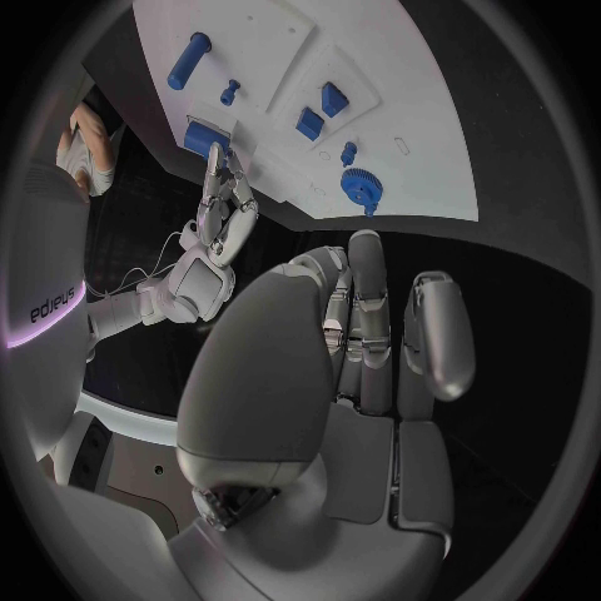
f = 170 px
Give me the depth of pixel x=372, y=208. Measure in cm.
Around 23.8 cm.
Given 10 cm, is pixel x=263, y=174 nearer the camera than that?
nope
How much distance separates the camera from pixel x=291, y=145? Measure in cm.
It's 19.6 cm away.
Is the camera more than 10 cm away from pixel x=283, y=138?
yep
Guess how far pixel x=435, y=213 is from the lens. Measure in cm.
The camera is 17.7 cm from pixel x=435, y=213.
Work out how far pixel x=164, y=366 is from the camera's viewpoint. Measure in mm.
Approximately 979 mm.
